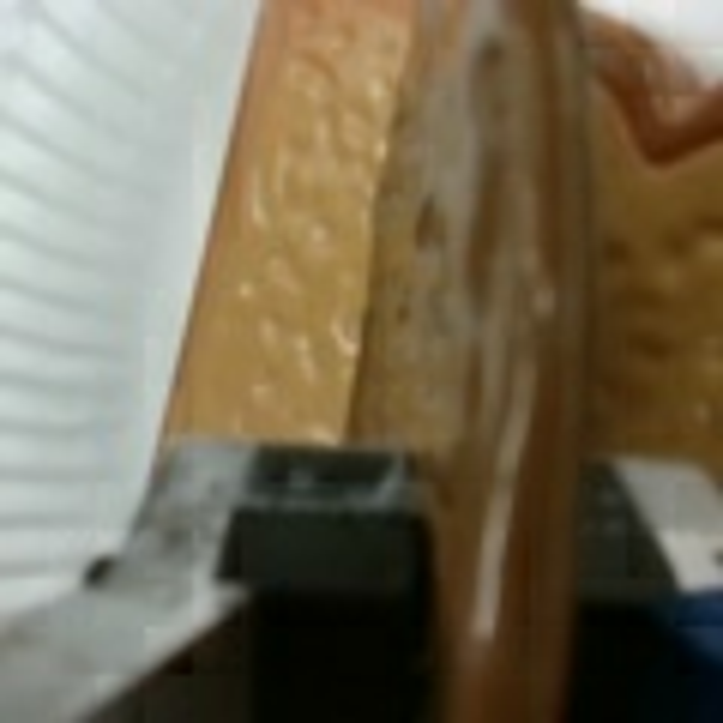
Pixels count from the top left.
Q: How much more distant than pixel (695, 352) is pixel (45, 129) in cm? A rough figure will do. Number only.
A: 6
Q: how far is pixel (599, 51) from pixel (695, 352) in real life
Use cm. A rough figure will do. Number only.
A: 3
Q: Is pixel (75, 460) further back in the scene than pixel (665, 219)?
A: yes
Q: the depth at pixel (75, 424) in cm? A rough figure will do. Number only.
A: 16
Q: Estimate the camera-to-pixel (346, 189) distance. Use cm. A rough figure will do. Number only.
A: 10
